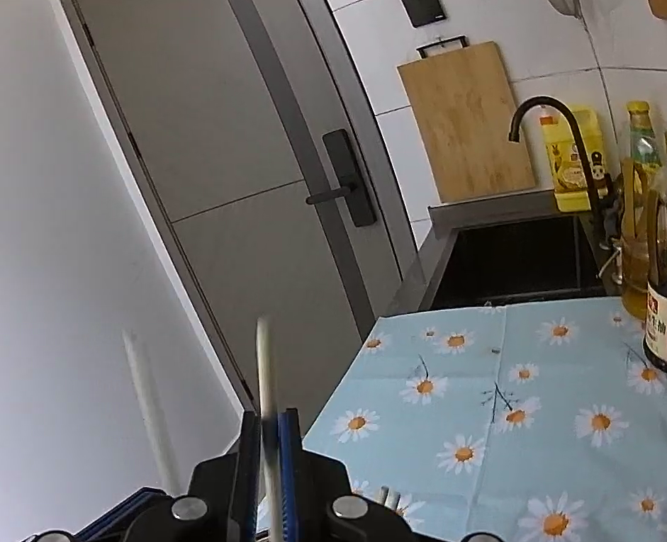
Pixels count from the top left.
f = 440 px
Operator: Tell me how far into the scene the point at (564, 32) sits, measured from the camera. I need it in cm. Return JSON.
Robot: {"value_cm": 79.4}
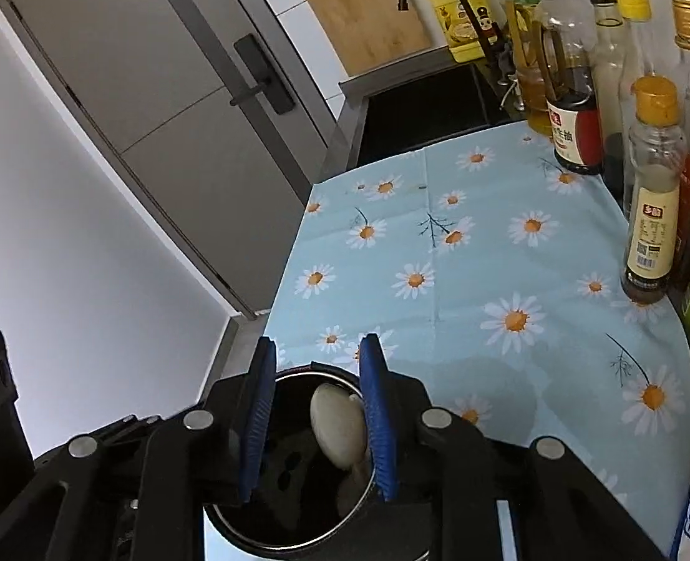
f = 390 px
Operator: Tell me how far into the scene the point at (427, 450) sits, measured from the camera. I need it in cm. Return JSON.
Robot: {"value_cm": 7.6}
